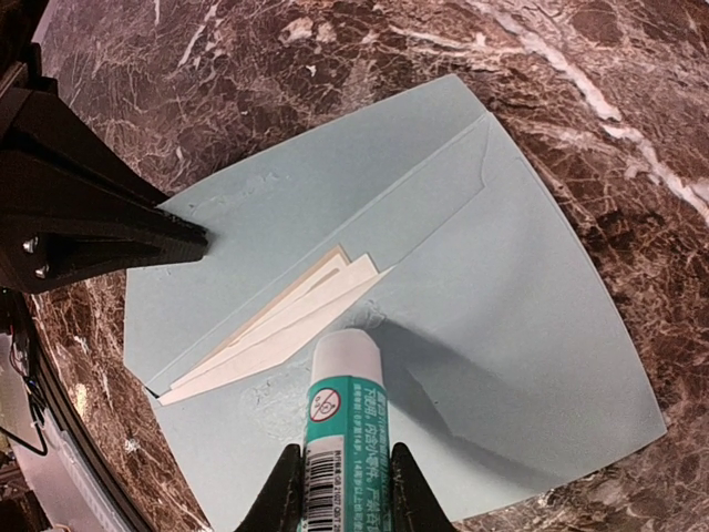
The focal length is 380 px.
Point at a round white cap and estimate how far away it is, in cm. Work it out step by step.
Location: (348, 351)
Edges: (314, 356), (381, 358)
Size in pixels = sqrt((381 - 314)^2 + (358 - 356)^2) = 67 px
True size ≈ 2.0 cm
Distance from the camera = focal length * true size / size in pixels = 380 * 2.0 / 67 = 11.3 cm
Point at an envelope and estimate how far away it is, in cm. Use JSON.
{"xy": [515, 379], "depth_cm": 10.1}
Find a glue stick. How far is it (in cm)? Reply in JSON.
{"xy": [346, 495], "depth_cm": 6.8}
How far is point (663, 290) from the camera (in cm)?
7.9
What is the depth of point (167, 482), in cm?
19.6
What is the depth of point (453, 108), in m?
0.10
